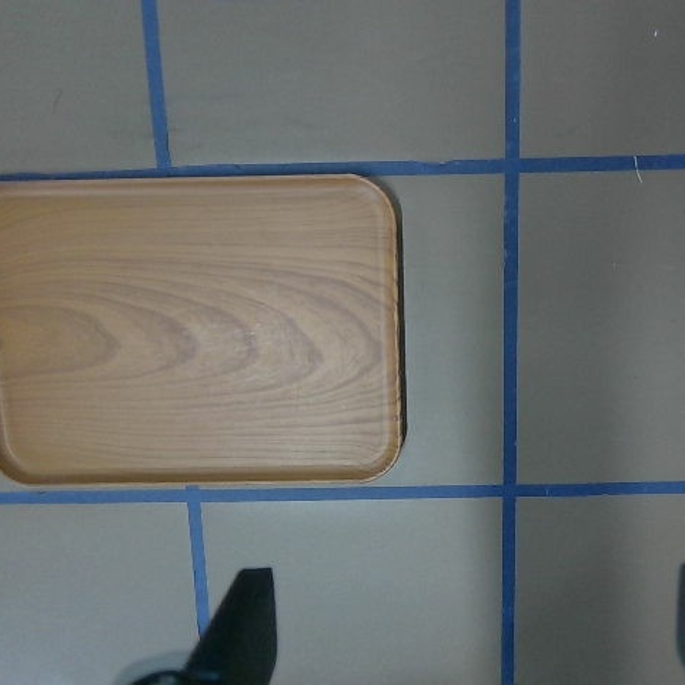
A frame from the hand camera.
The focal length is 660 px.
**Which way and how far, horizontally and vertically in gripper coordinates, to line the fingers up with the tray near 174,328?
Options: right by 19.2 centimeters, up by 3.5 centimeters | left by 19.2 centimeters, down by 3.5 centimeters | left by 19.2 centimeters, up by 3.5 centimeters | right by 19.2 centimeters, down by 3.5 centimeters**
left by 19.2 centimeters, up by 3.5 centimeters

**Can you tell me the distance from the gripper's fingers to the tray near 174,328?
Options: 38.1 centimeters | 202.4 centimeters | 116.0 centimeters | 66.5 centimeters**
38.1 centimeters

